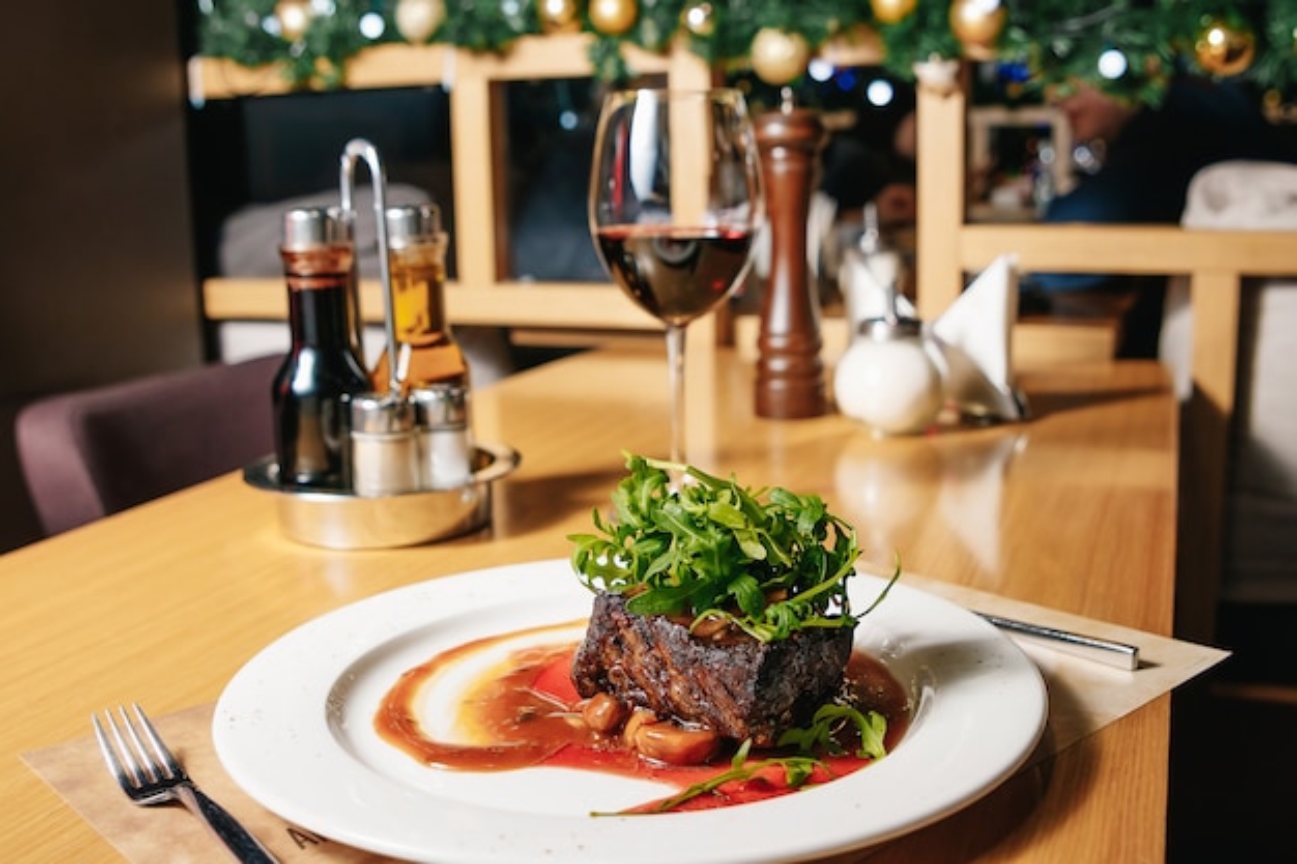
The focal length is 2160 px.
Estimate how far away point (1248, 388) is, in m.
1.632
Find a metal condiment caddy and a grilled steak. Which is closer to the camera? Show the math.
Metal condiment caddy: pixel (394, 434), depth ≈ 108.2 cm
Grilled steak: pixel (709, 672), depth ≈ 81.5 cm
Depths: 81.5 < 108.2
Answer: grilled steak
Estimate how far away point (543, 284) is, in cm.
186.8
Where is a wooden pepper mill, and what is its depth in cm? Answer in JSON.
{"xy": [788, 270], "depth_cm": 143.4}
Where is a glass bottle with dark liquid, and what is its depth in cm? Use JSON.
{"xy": [318, 351], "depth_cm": 110.5}
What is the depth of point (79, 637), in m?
0.979
